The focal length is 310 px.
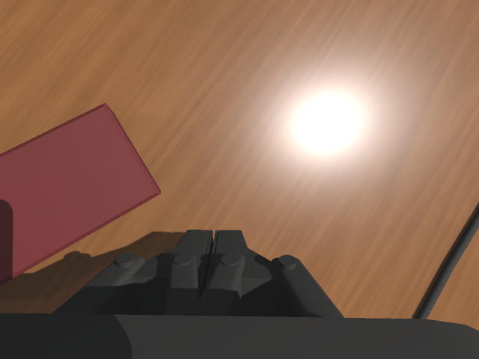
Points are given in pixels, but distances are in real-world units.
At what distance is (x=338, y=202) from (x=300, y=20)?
0.079m

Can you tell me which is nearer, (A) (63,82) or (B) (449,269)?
(A) (63,82)

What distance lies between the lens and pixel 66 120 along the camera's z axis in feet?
0.362

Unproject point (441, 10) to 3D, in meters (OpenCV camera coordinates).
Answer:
(0.096, -0.080, 0.148)

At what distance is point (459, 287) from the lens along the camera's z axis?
154 millimetres

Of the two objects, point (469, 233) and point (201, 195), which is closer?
point (201, 195)

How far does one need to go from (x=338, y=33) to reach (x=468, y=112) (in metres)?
0.078

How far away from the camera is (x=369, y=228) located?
14.1 centimetres

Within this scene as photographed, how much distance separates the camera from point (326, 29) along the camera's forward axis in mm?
134

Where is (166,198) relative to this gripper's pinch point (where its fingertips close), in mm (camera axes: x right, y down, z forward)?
(-20, -15, 15)

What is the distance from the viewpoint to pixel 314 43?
5.22 inches

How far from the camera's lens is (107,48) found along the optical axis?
0.371ft

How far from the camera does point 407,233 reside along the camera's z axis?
0.480 ft

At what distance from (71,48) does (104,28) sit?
0.014 m

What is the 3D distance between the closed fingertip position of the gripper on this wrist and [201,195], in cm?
2.5

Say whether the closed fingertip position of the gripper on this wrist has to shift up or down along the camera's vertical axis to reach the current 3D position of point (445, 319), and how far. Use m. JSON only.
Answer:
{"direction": "down", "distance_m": 0.046}

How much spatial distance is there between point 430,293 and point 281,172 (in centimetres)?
9.4

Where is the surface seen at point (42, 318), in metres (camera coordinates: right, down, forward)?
(-0.026, 0.019, 0.042)

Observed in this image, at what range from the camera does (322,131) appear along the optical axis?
0.441 feet

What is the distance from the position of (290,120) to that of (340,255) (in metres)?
0.063

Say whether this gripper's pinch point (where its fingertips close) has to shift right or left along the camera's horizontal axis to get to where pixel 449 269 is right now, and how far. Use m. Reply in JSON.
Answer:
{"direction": "right", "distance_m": 0.107}

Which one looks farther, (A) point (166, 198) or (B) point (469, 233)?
(B) point (469, 233)

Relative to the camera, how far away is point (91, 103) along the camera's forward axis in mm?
112

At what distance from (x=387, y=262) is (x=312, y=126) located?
72mm

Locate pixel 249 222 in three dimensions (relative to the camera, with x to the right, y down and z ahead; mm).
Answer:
(4, 18, 128)
